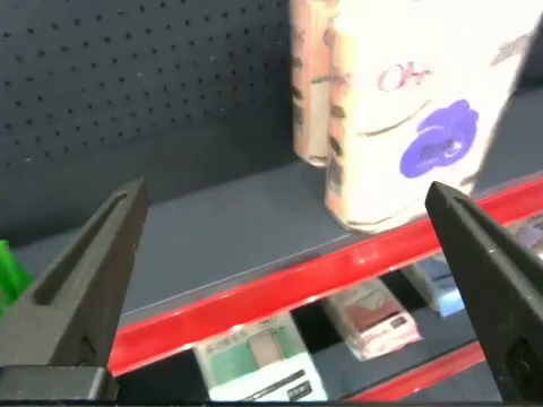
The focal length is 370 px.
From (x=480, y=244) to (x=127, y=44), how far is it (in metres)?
0.461

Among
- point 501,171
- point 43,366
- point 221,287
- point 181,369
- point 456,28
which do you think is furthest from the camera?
point 181,369

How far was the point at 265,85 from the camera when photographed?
20.86 inches

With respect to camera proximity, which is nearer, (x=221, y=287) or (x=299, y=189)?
(x=221, y=287)

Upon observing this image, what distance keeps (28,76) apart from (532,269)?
50.6 cm

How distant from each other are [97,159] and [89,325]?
443mm

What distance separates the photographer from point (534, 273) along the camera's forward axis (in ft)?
0.299

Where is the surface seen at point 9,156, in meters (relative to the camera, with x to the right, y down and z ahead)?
(-0.331, -0.059, 0.462)

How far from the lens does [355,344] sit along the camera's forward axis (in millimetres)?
667

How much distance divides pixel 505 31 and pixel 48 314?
306 millimetres

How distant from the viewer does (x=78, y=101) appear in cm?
45.7

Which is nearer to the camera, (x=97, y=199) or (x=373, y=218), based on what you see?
(x=373, y=218)

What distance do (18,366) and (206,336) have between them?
0.268 meters

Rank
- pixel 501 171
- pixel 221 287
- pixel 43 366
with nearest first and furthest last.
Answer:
pixel 43 366 < pixel 221 287 < pixel 501 171

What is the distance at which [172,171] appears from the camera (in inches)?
17.79

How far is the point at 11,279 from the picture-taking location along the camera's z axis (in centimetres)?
26.0

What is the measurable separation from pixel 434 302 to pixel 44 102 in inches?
28.60

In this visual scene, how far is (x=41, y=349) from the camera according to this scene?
0.069m

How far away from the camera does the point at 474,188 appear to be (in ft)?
1.226

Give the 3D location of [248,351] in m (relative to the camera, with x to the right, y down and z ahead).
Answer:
(-0.037, 0.238, 0.596)

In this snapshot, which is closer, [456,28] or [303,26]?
[456,28]

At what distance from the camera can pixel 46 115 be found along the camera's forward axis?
454mm

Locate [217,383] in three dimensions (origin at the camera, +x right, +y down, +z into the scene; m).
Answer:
(-0.083, 0.279, 0.570)
